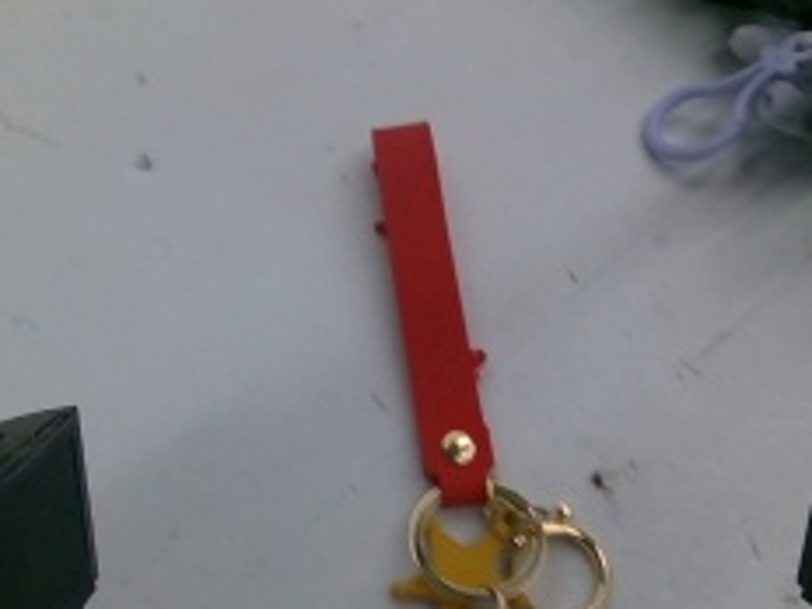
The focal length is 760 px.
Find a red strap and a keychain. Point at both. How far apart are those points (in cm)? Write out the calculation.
Red strap: pixel (446, 362), depth ≈ 18.9 cm
Keychain: pixel (470, 579), depth ≈ 17.2 cm
Offset across the image ≈ 5.0 cm
Depth offset = 18.9 − 17.2 = 1.7 cm
Distance = √(offset across the image² + depth offset²) = √(5.0² + 1.7²) = 5.3 cm
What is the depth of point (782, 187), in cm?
22.3
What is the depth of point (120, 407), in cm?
19.1
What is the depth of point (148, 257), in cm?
20.9
